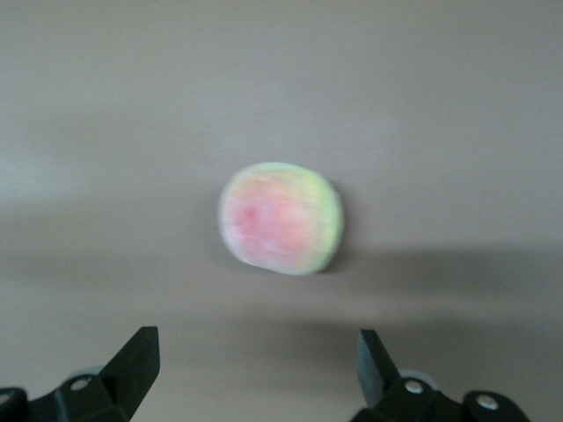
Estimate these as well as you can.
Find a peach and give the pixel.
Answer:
280,219
